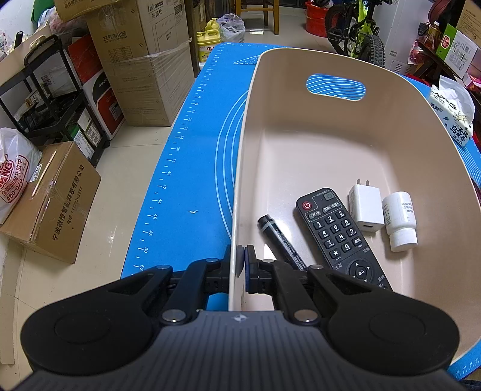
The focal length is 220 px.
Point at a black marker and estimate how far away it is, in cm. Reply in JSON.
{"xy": [286, 251], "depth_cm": 20.1}
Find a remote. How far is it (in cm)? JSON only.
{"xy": [341, 242], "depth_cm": 19.9}
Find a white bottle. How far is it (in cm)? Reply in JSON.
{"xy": [399, 220], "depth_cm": 19.4}
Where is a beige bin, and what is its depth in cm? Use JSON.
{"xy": [304, 141], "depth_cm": 29.0}
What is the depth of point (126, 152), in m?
0.89
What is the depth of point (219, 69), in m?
0.39
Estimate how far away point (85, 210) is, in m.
0.72
